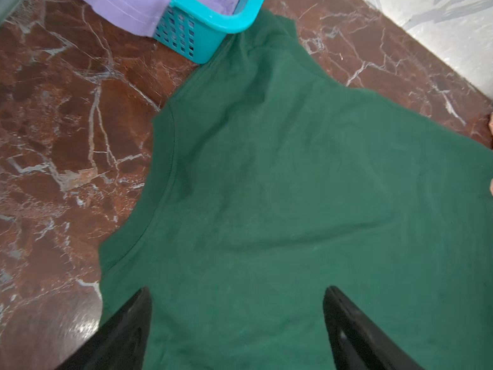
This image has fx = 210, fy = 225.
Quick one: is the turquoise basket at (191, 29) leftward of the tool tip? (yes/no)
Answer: yes
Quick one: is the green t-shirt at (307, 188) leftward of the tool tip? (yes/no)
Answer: no
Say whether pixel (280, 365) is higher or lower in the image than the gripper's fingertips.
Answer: lower
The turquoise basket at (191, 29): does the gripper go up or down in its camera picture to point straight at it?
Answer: up
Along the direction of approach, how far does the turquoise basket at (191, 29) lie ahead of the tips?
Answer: 7.6 inches
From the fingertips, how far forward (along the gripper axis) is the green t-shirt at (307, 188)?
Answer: 7.9 inches
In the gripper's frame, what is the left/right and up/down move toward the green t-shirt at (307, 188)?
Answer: 4.0 inches right, 2.3 inches down
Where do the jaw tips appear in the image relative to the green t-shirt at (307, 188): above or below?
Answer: below
